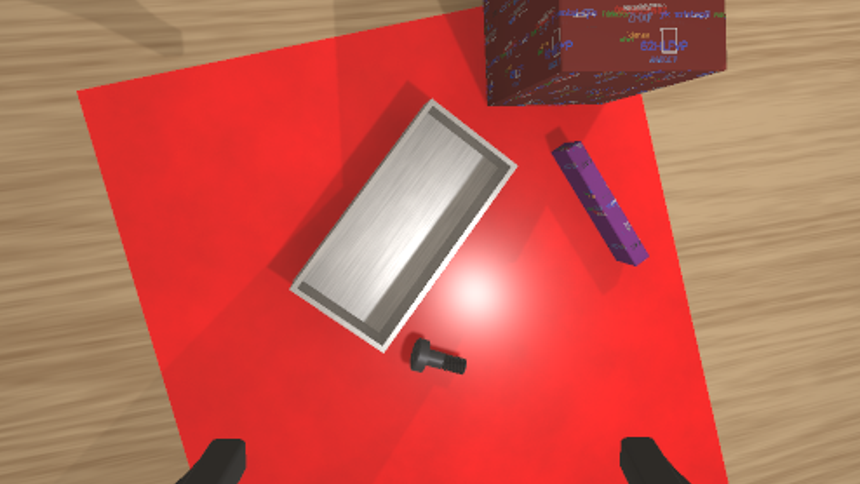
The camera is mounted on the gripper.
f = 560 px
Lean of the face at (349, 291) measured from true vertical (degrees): 90 deg
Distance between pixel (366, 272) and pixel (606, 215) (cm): 17.5 centimetres
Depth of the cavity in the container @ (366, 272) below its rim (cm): 3.3 centimetres
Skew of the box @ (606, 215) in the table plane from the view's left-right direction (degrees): 57 deg
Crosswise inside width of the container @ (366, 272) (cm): 6.7 centimetres
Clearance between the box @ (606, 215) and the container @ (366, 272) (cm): 3.8 centimetres
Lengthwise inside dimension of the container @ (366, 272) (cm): 14.6 centimetres
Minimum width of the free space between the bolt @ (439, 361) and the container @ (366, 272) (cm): 2.1 centimetres
